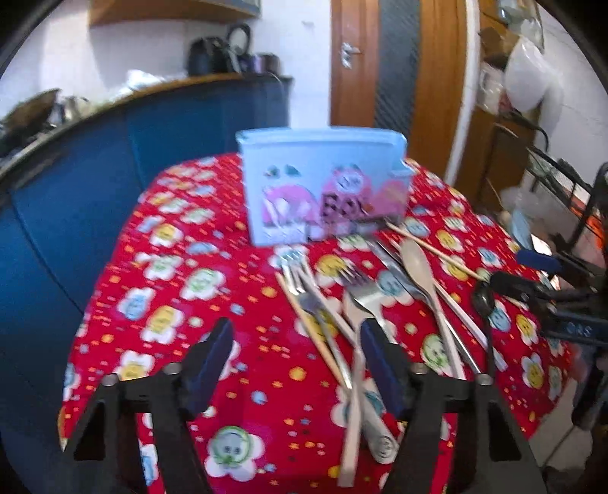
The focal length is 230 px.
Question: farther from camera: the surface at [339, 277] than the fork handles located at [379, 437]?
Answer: yes

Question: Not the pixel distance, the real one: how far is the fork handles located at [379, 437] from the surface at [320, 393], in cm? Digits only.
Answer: 4.9

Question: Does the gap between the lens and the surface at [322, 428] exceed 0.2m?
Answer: no

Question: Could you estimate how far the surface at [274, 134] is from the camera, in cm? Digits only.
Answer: 22.5

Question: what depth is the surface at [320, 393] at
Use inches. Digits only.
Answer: 5.3

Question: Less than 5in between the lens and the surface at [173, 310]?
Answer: no

